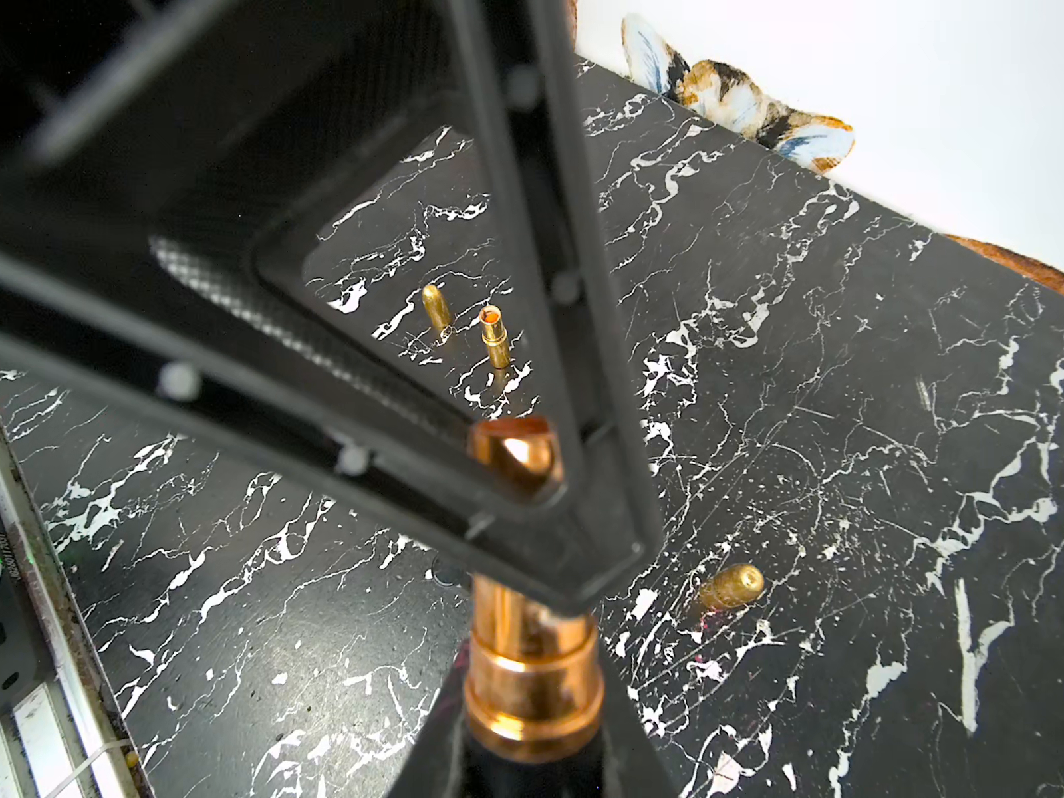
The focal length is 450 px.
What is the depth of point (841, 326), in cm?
37.2
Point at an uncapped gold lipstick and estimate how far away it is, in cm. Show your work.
Position in the image: (495, 338)
Endpoints: (487, 304), (502, 369)
Span in pixels = √((502 - 487)² + (369 - 304)²) = 67 px
Actual span ≈ 5.5 cm
Depth = focal length × actual span / span in pixels = 450 × 5.5 / 67 = 36.9 cm
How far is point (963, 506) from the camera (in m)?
0.30
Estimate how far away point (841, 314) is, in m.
0.38
